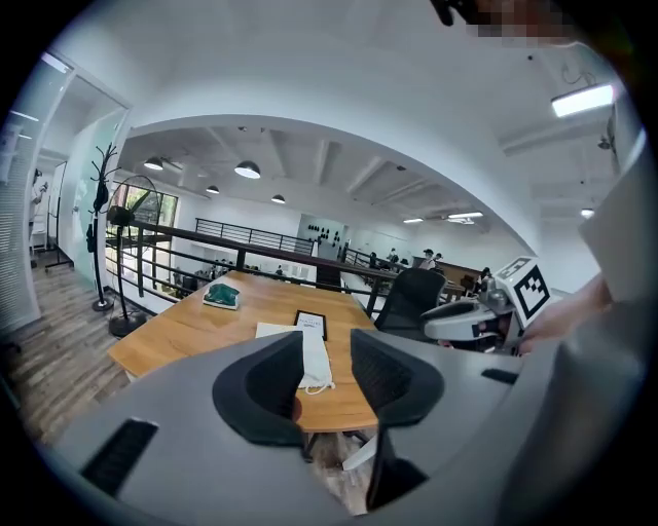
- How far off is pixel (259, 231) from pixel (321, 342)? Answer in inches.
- Somewhere around 264.2 in.
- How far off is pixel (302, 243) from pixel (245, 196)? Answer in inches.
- Somewhere around 127.1 in.
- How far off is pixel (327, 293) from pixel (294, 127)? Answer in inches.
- Somewhere around 58.6 in.
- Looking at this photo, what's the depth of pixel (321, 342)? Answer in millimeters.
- It's about 557 mm away.
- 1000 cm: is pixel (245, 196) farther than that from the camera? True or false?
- False
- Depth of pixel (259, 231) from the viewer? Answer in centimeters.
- It's roughly 642.2 cm from the lens.
